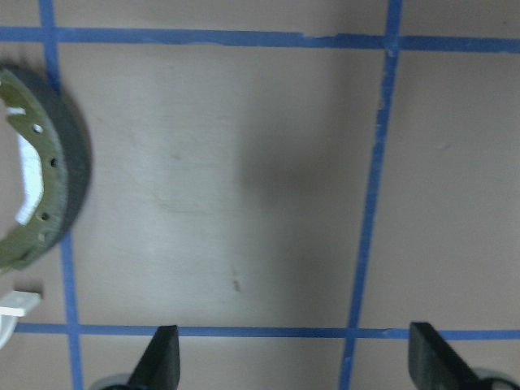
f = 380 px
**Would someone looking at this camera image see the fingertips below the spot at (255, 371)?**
No.

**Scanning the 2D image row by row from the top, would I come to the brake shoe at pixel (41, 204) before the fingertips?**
Yes.

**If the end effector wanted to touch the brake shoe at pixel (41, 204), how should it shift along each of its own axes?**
17.6 cm left, 3.8 cm up, 12.0 cm forward.

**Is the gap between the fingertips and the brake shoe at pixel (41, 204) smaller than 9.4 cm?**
No.

